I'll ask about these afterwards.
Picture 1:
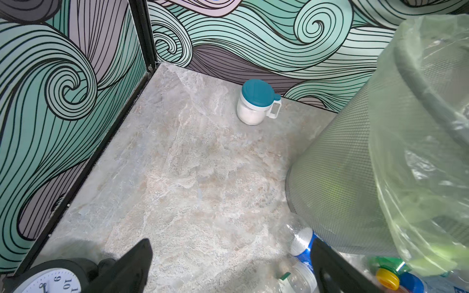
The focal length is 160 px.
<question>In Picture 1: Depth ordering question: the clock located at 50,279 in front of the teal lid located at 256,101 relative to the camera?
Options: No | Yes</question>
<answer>Yes</answer>
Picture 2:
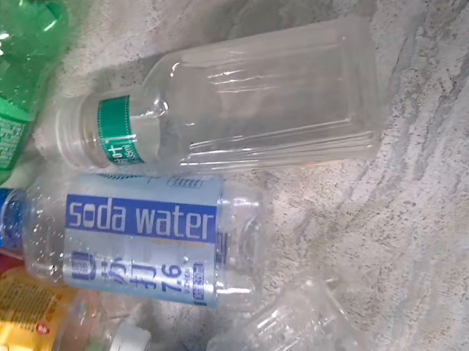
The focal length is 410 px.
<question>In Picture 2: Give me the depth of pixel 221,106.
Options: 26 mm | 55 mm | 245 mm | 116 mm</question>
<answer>245 mm</answer>
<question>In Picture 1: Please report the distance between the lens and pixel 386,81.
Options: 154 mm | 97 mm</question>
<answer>154 mm</answer>
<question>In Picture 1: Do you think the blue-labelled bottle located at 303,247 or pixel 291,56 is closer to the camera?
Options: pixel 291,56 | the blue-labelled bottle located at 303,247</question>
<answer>the blue-labelled bottle located at 303,247</answer>
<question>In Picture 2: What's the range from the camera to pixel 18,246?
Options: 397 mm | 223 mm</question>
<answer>223 mm</answer>
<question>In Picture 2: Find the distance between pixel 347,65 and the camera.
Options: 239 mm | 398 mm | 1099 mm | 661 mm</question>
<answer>239 mm</answer>
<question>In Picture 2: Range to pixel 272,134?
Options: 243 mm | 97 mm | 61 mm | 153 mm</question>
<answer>243 mm</answer>
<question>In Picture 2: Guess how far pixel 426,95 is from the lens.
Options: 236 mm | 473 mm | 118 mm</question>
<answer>236 mm</answer>
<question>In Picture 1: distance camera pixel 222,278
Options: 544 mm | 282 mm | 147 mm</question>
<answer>282 mm</answer>
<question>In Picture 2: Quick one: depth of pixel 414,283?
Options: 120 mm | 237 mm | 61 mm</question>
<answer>237 mm</answer>
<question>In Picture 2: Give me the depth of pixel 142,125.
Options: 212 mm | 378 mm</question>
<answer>212 mm</answer>
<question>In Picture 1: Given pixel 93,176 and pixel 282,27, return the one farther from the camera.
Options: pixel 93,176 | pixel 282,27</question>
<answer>pixel 282,27</answer>
